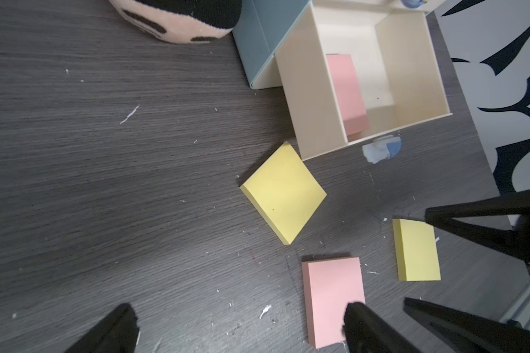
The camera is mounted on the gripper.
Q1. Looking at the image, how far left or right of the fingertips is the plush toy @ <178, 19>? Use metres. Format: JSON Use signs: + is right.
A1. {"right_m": -0.045}

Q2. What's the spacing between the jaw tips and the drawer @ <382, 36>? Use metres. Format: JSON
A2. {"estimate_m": 0.334}

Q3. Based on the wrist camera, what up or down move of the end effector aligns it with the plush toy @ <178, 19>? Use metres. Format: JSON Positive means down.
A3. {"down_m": -0.121}

